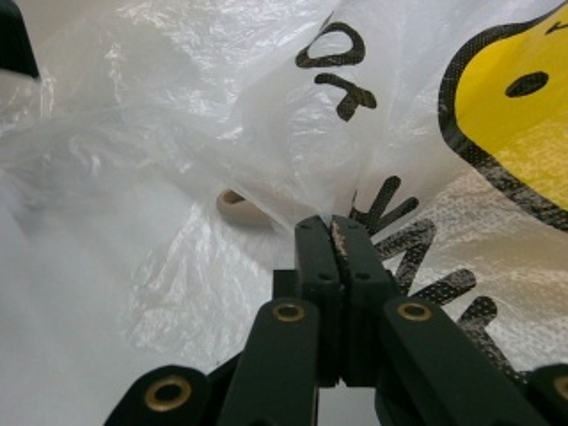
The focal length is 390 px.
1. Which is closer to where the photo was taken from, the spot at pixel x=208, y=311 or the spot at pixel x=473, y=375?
the spot at pixel x=473, y=375
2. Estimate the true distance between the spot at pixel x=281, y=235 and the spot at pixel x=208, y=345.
about 2.1in
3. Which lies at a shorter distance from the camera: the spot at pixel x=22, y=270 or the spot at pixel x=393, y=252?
the spot at pixel x=393, y=252
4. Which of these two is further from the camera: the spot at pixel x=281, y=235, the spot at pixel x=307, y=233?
the spot at pixel x=281, y=235
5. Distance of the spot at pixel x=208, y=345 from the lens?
about 6.2in
